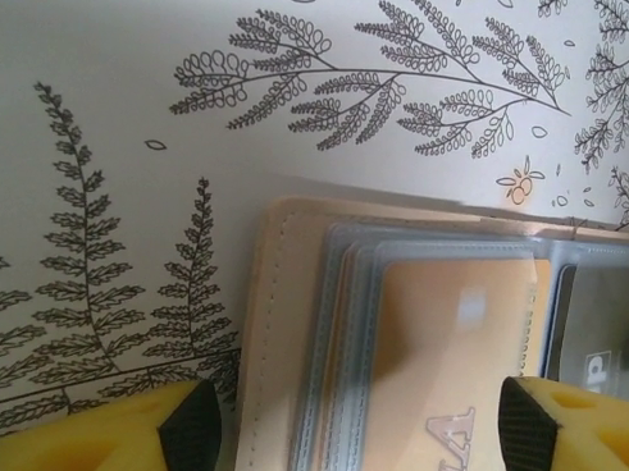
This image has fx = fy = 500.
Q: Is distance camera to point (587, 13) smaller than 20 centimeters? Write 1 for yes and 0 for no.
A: 1
